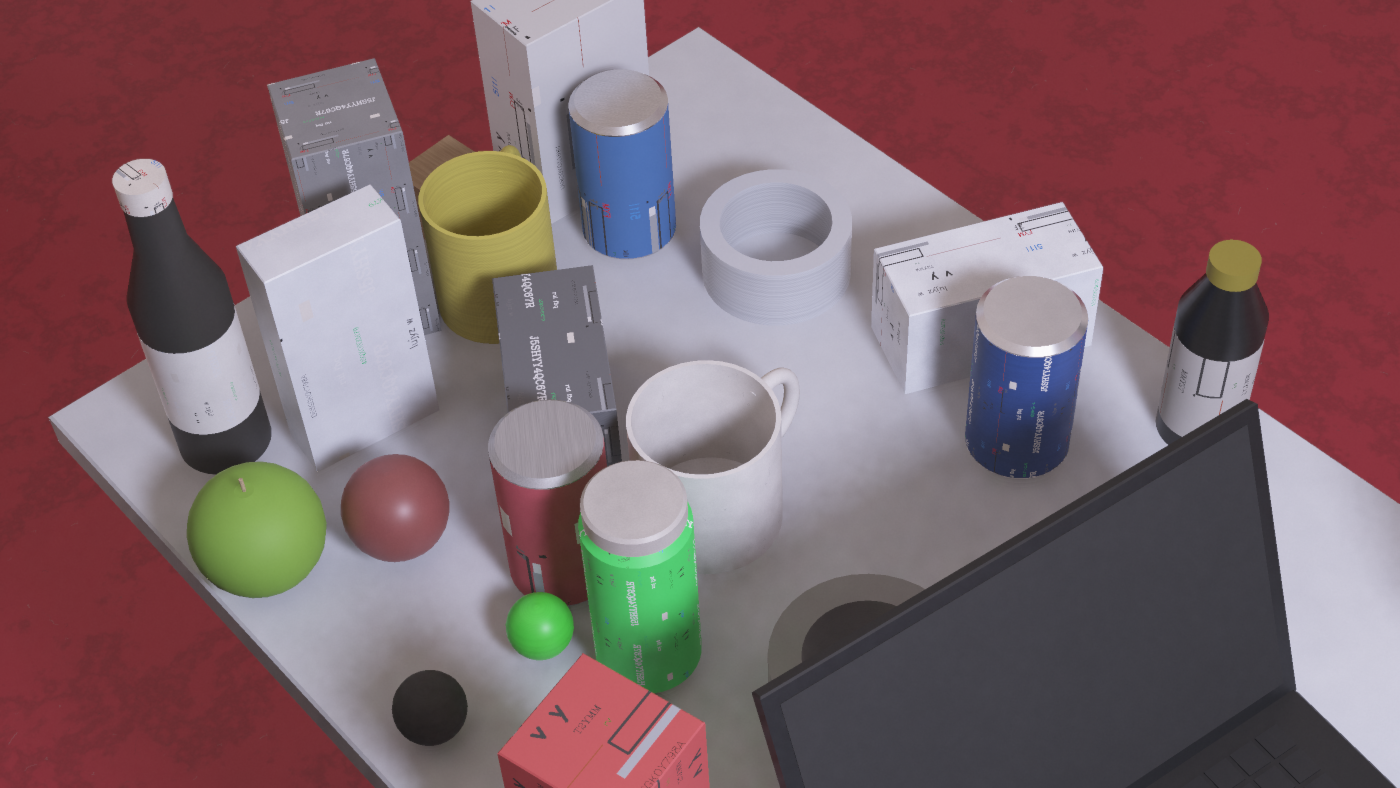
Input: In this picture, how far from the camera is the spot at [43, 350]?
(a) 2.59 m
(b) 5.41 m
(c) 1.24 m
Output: a
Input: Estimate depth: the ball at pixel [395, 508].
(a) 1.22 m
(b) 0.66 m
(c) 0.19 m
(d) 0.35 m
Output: a
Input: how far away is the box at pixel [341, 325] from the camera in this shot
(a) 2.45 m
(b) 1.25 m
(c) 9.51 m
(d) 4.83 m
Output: b
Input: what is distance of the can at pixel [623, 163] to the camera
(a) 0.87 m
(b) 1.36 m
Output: b
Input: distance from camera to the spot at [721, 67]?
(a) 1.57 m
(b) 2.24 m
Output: a
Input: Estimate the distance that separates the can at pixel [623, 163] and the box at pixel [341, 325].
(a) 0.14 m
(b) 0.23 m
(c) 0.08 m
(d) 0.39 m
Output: b
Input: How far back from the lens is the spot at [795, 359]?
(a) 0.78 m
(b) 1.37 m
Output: b
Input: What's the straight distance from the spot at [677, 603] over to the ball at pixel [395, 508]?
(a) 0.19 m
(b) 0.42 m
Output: a
